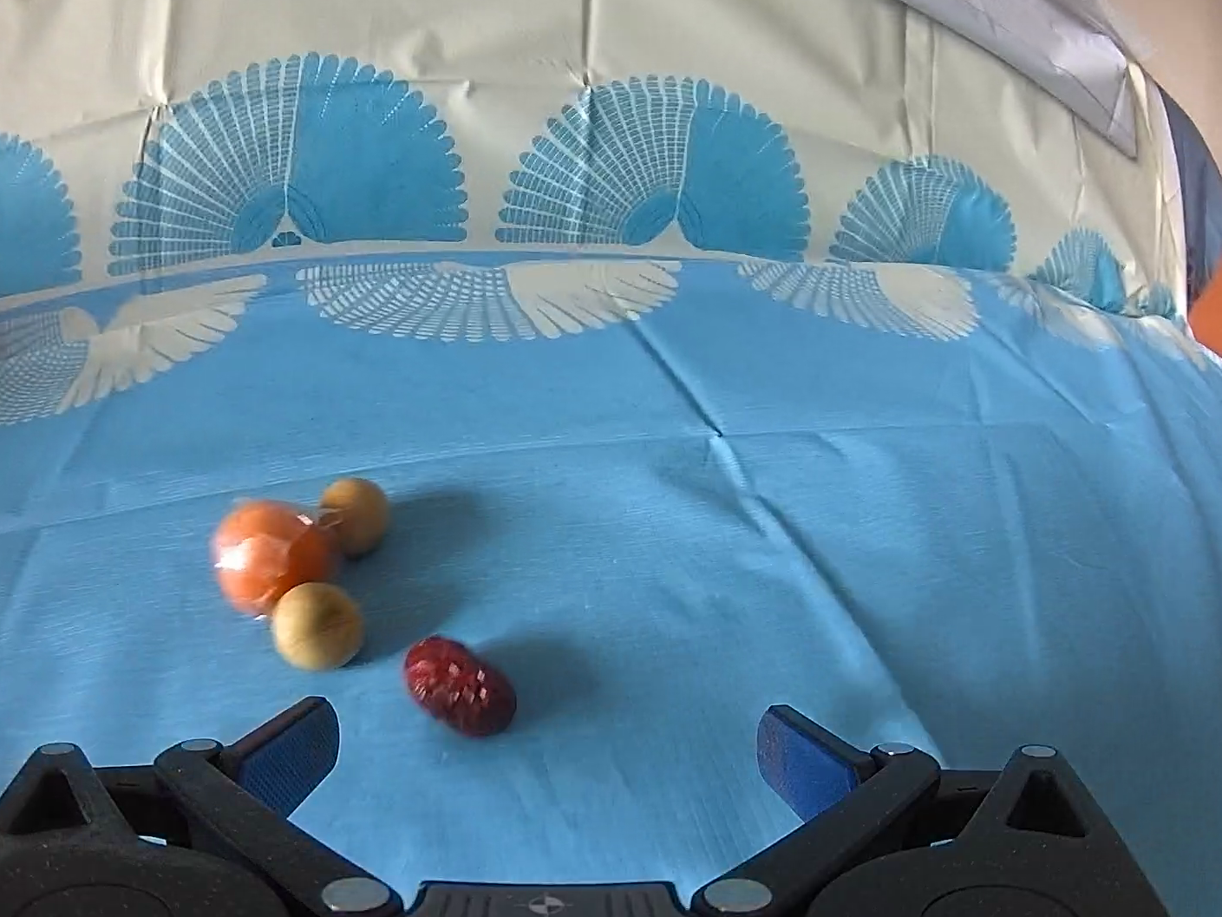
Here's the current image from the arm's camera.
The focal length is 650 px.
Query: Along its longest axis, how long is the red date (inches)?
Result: About 1.3 inches
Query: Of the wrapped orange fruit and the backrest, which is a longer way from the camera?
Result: The backrest
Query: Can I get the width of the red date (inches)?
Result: About 0.8 inches
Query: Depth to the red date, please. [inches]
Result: About 6.4 inches
